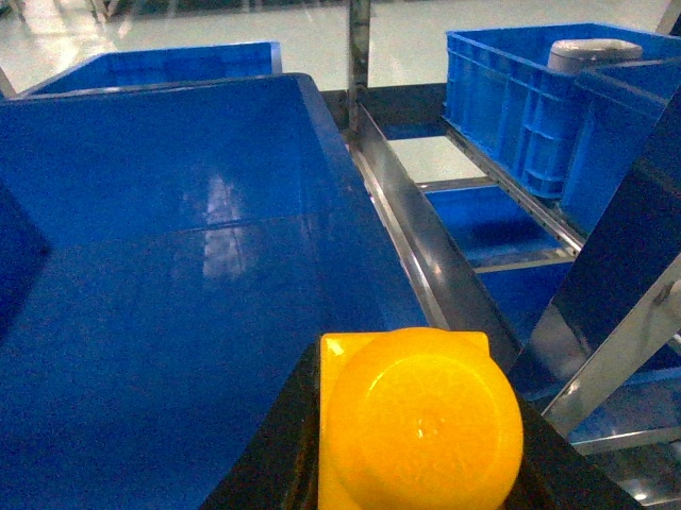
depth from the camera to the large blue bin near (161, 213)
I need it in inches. Estimated at 19.3 in.
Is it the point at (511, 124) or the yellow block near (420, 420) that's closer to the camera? The yellow block near (420, 420) is nearer the lens.
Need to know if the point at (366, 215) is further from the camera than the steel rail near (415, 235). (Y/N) N
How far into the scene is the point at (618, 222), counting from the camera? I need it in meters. Roughly 0.184 m from the viewpoint.
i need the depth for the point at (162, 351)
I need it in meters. The depth is 0.378 m.
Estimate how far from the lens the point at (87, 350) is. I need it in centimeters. Depth: 37.9 cm.
